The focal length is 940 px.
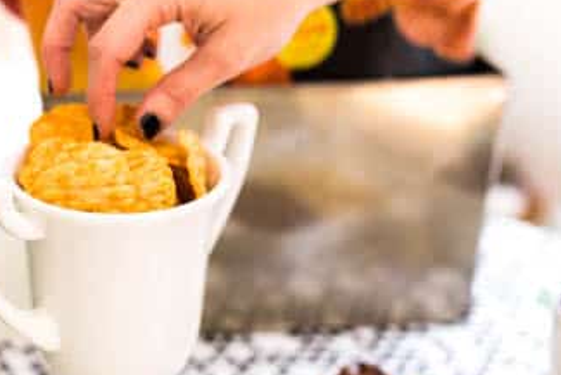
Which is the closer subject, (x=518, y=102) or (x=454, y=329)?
(x=454, y=329)

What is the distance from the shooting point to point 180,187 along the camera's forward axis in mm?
616

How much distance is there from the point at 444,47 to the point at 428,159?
0.10m

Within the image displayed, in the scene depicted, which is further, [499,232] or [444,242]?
[499,232]

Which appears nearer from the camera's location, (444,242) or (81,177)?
(81,177)

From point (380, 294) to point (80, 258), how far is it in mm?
422

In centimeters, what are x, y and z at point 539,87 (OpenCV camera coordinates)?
(40, -15, 153)

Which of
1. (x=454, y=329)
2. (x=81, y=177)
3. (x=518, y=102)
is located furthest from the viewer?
(x=518, y=102)

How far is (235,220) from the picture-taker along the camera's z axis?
0.85m

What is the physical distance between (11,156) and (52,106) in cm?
15

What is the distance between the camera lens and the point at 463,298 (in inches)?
37.1

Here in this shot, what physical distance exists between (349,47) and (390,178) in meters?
0.13

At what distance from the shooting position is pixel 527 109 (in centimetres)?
158

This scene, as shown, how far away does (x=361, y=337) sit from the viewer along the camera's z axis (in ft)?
2.99

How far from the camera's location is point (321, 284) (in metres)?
0.90

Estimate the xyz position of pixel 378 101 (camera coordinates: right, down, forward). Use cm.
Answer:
(9, -8, 85)

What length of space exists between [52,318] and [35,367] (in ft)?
0.82

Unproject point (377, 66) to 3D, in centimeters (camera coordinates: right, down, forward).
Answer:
(9, -11, 88)

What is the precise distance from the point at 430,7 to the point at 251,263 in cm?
28

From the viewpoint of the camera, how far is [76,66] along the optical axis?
2.60ft

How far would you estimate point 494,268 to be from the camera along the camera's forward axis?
1046mm

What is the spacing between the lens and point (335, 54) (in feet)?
2.83

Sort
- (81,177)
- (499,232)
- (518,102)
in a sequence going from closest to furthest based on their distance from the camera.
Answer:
(81,177) < (499,232) < (518,102)
